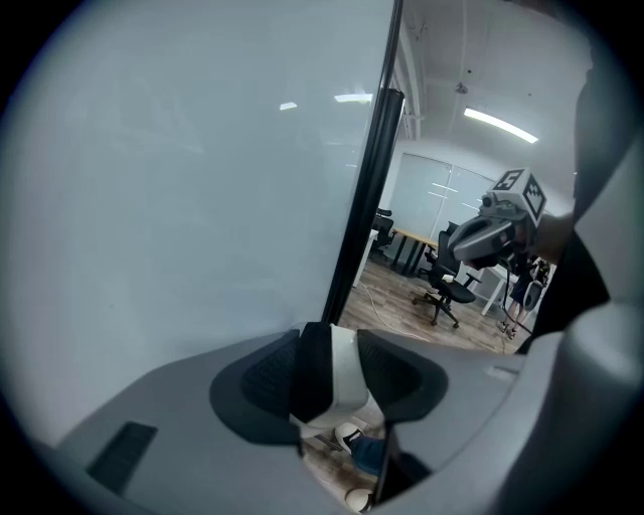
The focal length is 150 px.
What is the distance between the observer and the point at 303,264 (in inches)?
3.92

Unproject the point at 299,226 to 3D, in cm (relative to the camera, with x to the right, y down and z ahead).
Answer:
(-1.4, -1.6, 8.1)

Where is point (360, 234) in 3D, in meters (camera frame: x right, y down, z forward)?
(0.036, -0.022, 0.149)

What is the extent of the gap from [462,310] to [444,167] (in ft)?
9.02

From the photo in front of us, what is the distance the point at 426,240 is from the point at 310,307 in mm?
3009

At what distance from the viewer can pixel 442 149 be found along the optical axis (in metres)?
2.24

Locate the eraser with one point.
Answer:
(339,374)

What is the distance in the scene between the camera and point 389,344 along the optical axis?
0.07 m

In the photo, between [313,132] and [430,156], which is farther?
[430,156]

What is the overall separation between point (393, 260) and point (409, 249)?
388 mm

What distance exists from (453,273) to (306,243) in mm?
2125

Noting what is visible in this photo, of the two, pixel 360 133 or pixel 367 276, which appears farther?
pixel 367 276

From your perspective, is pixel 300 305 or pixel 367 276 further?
pixel 367 276

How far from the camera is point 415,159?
257.2cm

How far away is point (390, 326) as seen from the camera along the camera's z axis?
1.43 metres

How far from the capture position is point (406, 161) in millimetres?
2669

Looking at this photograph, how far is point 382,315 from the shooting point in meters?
1.57

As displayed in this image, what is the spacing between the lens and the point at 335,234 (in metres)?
0.12
